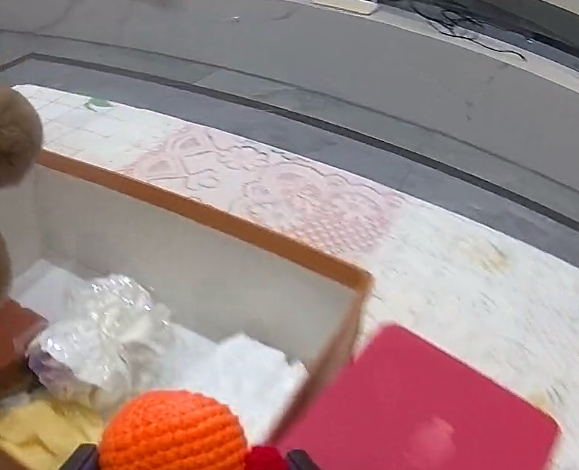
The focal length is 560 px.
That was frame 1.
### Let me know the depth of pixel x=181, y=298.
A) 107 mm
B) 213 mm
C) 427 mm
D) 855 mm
C

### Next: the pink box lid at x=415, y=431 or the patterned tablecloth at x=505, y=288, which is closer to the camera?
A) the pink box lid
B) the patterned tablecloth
A

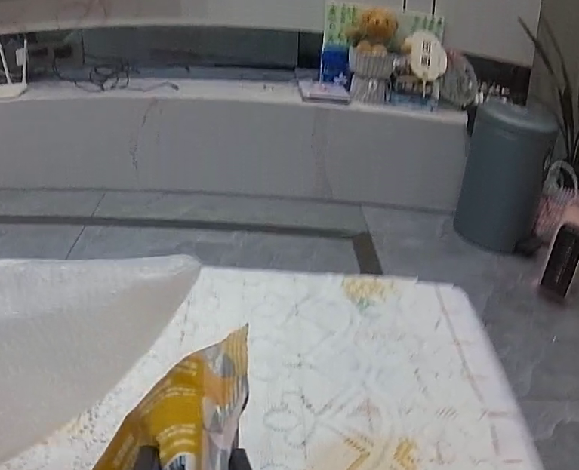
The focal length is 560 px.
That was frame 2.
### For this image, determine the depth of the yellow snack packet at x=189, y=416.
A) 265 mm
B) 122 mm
B

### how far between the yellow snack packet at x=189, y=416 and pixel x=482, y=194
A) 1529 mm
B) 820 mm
A

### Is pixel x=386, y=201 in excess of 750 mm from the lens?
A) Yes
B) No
A

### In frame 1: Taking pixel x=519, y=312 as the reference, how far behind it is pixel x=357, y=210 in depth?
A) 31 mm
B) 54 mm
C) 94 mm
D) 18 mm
C

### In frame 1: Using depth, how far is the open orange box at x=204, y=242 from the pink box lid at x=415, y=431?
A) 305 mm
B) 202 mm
B

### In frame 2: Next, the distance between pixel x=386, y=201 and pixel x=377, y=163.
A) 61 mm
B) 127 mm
B

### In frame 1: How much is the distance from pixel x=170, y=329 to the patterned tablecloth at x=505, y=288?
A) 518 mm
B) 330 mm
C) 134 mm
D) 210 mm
B

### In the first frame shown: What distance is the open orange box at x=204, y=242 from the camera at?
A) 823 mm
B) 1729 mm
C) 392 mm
C

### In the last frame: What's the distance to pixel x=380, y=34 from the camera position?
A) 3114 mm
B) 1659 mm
B

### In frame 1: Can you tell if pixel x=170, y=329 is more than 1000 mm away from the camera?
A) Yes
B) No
B

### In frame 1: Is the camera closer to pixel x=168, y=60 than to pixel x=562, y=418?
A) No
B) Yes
A

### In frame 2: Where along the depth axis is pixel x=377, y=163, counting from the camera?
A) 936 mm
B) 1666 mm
B

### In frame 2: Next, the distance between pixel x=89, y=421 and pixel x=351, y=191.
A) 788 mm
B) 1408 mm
B

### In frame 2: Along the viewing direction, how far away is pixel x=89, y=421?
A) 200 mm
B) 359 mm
B

